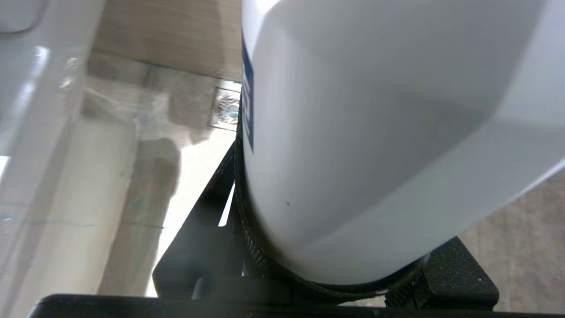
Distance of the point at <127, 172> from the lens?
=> 24.9 inches
